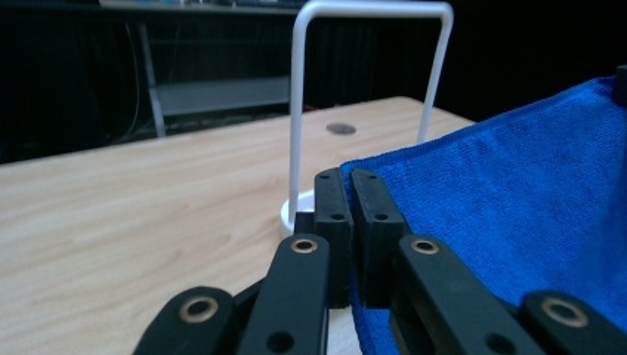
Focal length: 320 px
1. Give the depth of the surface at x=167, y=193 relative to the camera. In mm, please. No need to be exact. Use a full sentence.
The distance from the camera to the surface at x=167, y=193 comes out to 342 mm.
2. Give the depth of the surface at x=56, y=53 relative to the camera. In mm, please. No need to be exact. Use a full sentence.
The distance from the camera to the surface at x=56, y=53 comes out to 1176 mm.
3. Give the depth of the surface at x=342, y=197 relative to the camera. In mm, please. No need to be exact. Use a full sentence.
The distance from the camera to the surface at x=342, y=197 comes out to 90 mm.
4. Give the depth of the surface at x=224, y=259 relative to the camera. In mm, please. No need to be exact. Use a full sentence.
The distance from the camera to the surface at x=224, y=259 comes out to 269 mm.
